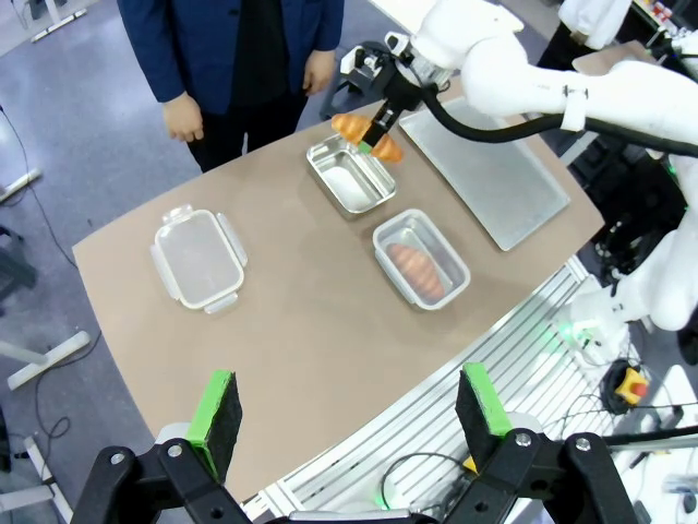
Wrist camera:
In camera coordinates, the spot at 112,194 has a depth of 166.2 cm.
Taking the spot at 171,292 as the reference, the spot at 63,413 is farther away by 60.5 cm.
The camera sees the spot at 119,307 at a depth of 66.4 cm.
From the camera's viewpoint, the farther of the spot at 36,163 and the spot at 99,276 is the spot at 36,163.
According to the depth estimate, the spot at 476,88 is 50.2 cm from the camera.
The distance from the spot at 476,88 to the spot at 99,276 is 74.5 cm.
